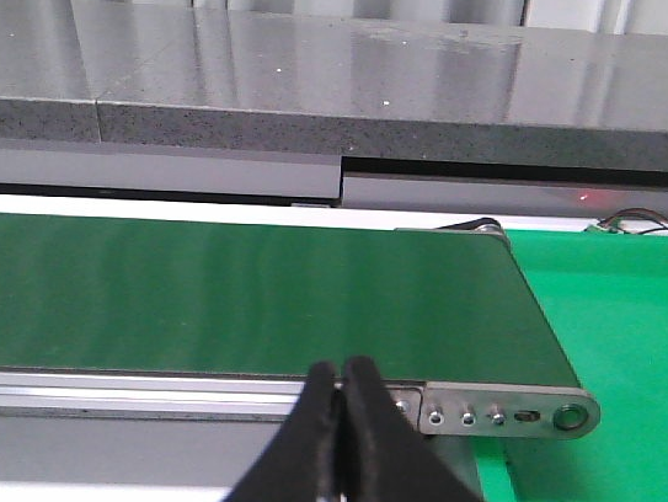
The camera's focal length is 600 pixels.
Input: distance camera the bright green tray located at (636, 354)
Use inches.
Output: 16.5 inches
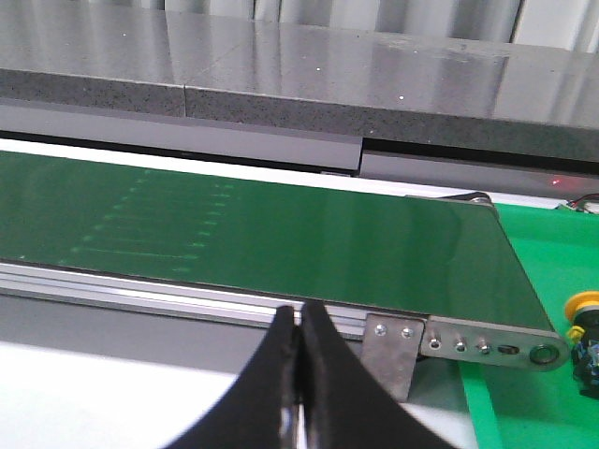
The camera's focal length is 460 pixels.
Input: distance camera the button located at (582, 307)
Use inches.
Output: 14.0 inches
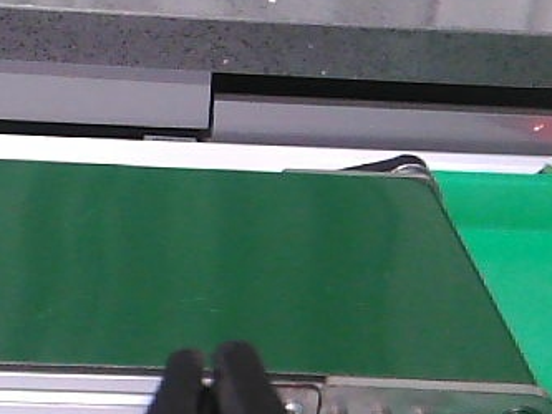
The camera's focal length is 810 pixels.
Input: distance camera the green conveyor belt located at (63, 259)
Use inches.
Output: 12.8 inches
